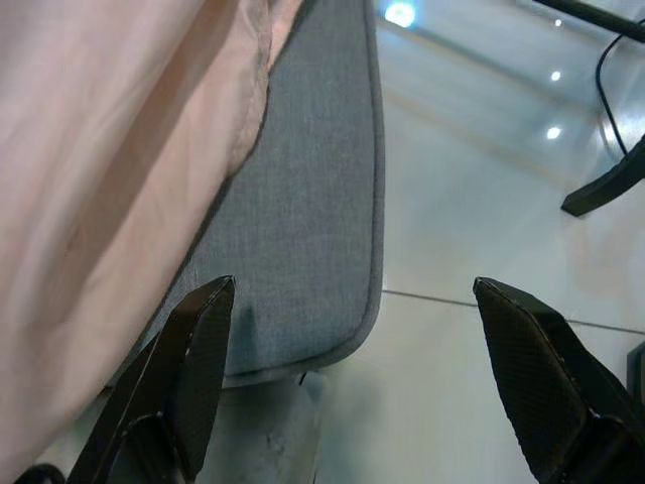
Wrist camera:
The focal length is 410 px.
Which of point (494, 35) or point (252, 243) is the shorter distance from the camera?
Point (252, 243) is nearer the lens.
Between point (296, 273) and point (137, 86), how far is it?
97 mm or so.
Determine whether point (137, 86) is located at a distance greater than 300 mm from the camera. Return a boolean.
false
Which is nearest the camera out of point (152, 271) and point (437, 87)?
Point (152, 271) is closest.
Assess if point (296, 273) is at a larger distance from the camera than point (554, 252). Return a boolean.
false
